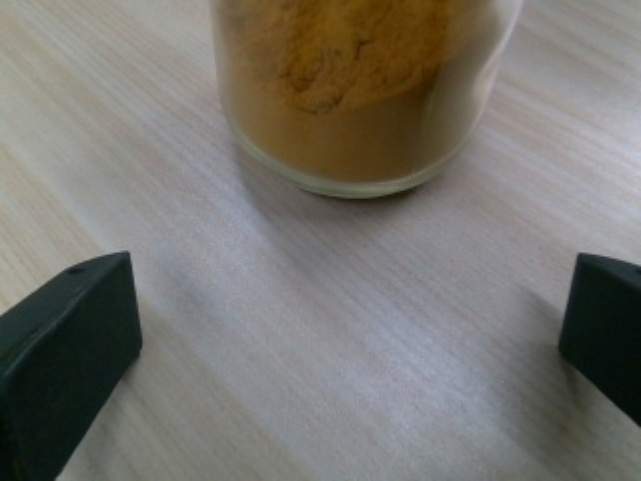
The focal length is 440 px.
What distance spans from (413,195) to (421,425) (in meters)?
0.06

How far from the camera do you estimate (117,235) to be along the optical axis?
4.55 inches

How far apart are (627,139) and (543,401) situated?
0.290 feet

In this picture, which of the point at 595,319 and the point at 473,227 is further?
the point at 473,227

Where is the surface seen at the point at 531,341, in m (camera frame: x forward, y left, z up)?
(0.106, -0.051, -0.024)

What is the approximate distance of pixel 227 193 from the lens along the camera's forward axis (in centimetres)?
12.3

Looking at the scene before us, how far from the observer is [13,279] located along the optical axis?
4.29 inches

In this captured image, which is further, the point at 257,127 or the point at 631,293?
the point at 257,127

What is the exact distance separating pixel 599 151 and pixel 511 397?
82 millimetres

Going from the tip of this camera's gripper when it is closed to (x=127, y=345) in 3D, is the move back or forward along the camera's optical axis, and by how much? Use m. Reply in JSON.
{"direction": "back", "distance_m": 0.032}

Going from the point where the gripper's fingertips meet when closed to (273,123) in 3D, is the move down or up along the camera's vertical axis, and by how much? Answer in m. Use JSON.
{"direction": "up", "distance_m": 0.035}

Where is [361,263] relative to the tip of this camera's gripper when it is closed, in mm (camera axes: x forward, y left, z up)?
(1, -5, 0)

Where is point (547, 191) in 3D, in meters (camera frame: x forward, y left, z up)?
(0.126, -0.065, 0.014)

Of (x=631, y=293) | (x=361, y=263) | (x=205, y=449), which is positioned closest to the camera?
(x=631, y=293)

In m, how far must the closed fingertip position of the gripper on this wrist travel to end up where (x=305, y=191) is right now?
0.03

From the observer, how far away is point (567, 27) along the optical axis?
0.16 meters

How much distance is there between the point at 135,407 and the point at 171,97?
0.09 m

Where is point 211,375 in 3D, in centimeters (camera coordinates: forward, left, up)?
(10.0, 2.5, -3.1)

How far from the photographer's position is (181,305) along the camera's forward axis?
0.11m

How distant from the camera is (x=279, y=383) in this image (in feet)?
0.33

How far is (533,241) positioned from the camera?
0.388 ft

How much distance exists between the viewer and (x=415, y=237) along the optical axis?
0.12 metres

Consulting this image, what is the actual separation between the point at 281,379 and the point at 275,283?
0.078 feet

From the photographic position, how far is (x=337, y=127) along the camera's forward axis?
9.8 centimetres

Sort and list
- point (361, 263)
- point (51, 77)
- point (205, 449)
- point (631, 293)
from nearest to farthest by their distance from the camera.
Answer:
point (631, 293) → point (205, 449) → point (361, 263) → point (51, 77)

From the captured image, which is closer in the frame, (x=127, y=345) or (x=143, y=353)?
(x=127, y=345)

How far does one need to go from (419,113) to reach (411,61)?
0.01 metres
